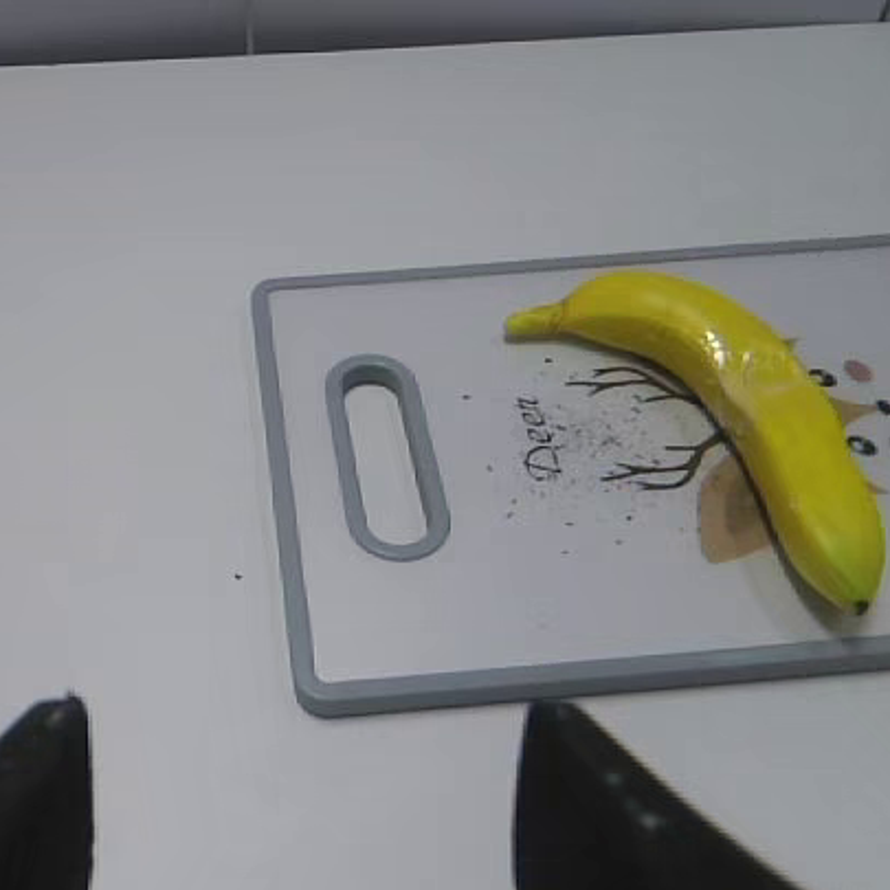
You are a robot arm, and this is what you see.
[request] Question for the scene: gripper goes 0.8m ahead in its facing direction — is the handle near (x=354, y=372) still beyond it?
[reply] no
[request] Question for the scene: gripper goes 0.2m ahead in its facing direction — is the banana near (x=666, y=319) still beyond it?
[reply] yes
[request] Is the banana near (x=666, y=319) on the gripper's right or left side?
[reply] right
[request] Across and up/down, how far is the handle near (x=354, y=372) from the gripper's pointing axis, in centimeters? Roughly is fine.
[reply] 3cm to the right; 4cm down
